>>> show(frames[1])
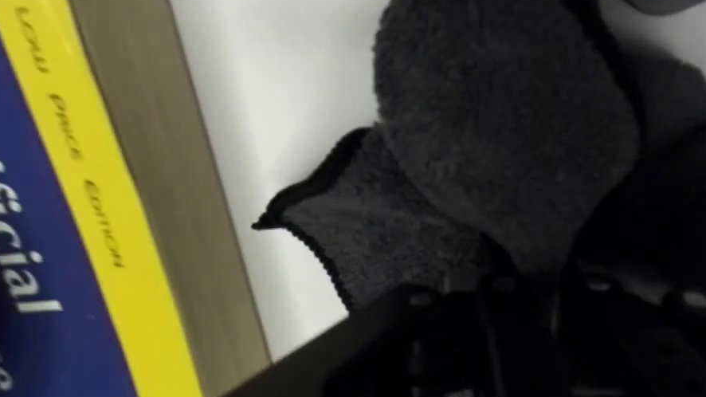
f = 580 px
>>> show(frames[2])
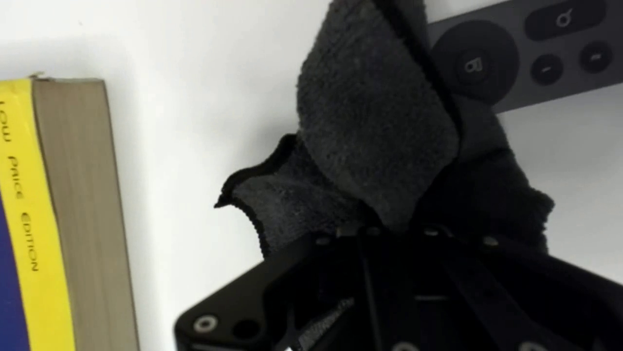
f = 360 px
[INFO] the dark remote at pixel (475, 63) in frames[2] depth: 6.0 inches.
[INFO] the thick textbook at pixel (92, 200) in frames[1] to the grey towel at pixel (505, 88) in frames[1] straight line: 4.8 inches.
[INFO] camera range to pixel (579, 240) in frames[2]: 6.8 inches.
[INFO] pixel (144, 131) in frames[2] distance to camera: 7.4 inches.
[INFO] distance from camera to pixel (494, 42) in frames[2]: 6.0 inches.
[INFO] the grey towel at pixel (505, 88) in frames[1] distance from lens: 5.1 inches.
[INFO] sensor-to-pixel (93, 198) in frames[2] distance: 6.9 inches.
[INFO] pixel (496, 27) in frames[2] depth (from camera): 5.9 inches.
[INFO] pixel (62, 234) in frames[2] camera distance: 6.2 inches.
